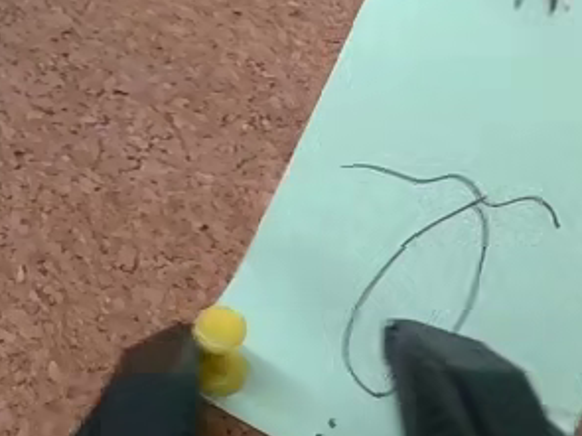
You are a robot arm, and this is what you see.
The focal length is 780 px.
> Distance of the pale green note at x=521, y=141 from the lens?
Around 11.2 cm
> Which sits in front relative to the camera, the surface at x=22, y=154 or the yellow pushpin at x=218, y=352?
The yellow pushpin at x=218, y=352
> Estimate how far the pale green note at x=521, y=141 lies from the surface at x=480, y=261 in the physical scene.
Around 1.8 cm
> What depth does the camera see the surface at x=42, y=245 at?
Around 11.4 cm
> Ranking the surface at x=421, y=101 and the surface at x=83, y=62 by distance from the camera, which comes out farther?
The surface at x=83, y=62
> Taking 6 cm as the threshold, is the surface at x=196, y=292 beyond it from the camera? True or false?
True
